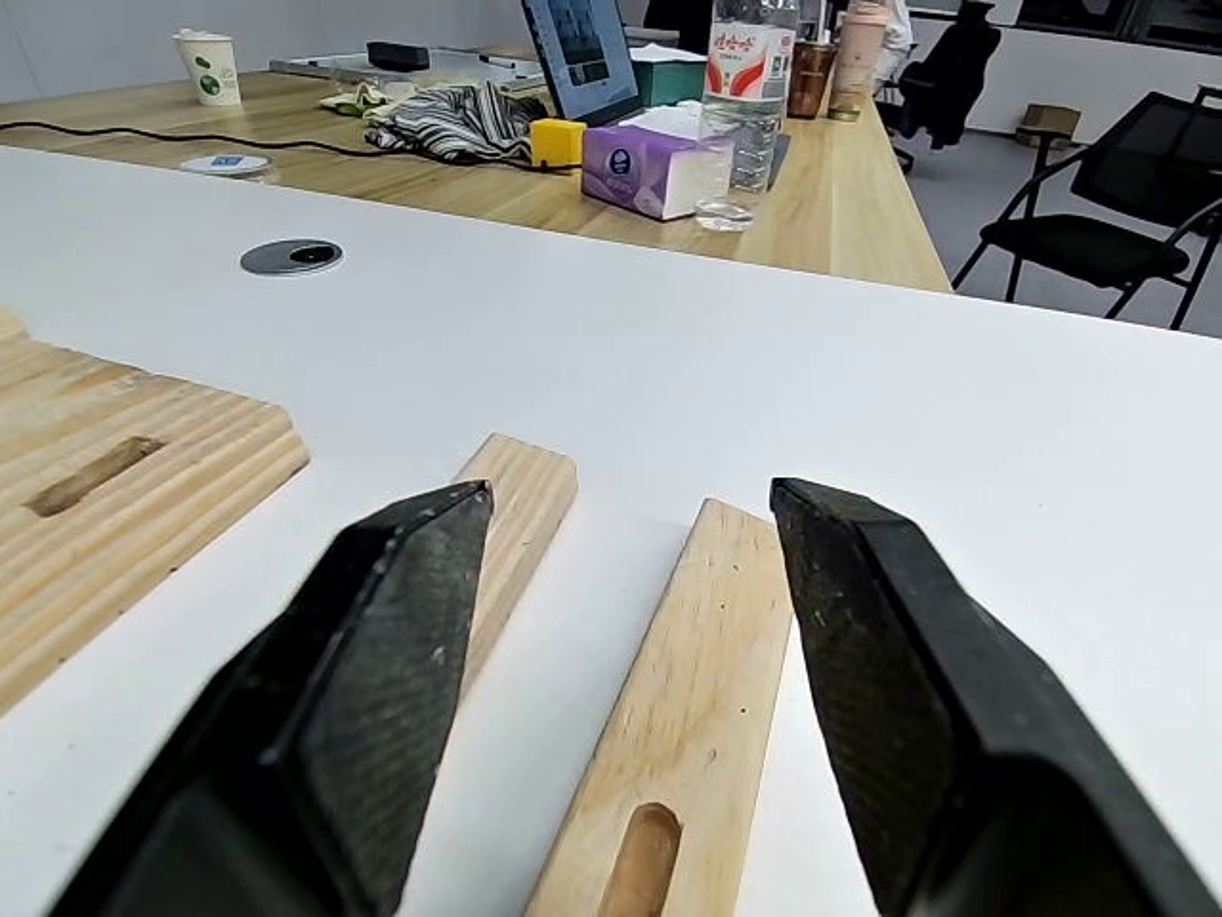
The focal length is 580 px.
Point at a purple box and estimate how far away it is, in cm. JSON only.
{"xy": [652, 172], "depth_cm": 52.6}
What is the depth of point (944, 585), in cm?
6.5
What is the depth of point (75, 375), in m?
0.220
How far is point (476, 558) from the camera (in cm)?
9.6
